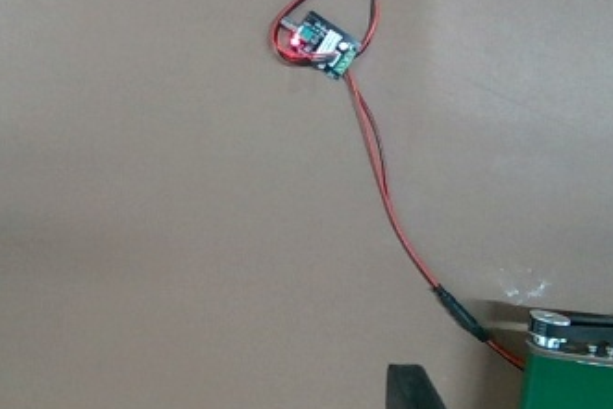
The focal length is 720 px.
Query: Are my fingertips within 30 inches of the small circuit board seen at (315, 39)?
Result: yes
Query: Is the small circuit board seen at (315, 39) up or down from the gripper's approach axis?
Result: up
